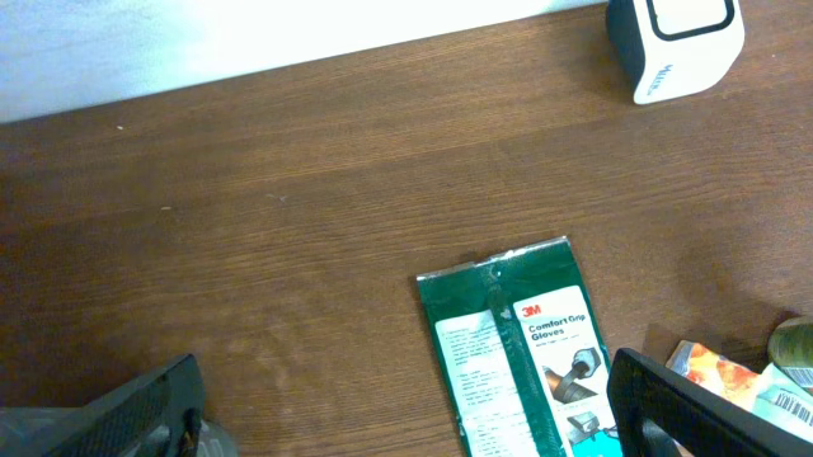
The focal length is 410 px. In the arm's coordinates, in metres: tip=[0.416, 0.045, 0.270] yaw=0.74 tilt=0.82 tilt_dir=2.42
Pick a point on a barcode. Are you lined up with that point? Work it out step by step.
Barcode: at (785, 401)
Spot straight below the gripper: (440, 380)
Error right in the image ≈ 0.255 m
Error up in the image ≈ -0.012 m
Image right, in the arm's axes = (cos(yaw), sin(yaw)) = (cos(0.74), sin(0.74)) = (0.738, 0.674)
Image up, in the arm's axes = (-sin(yaw), cos(yaw)) = (-0.674, 0.738)
Move = error right · image right + error up · image up = 0.255 · (0.738, 0.674) + (-0.012) · (-0.674, 0.738) = (0.196, 0.163) m
Target = tip + move = (0.416, 0.045) + (0.196, 0.163) = (0.612, 0.208) m
Distance to move = √(0.196² + 0.163²) = 0.255 m
Lined up (within 0.02 m)? 0.255 ≥ 0.02, so no
